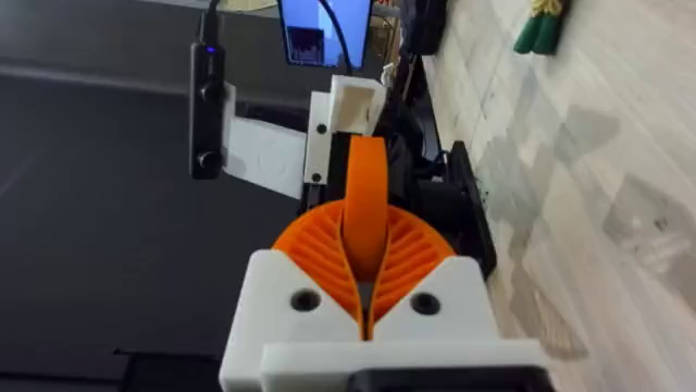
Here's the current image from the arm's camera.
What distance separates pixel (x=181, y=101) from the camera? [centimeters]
354.2 cm from the camera.

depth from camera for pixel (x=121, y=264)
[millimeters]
It's about 2400 mm away.

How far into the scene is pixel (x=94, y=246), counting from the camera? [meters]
I'd say 2.456 m.

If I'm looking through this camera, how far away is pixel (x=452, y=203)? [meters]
It's 0.461 m away.

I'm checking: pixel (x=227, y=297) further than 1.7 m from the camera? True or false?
True.

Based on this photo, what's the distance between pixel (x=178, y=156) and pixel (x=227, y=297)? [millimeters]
I get 1333 mm.

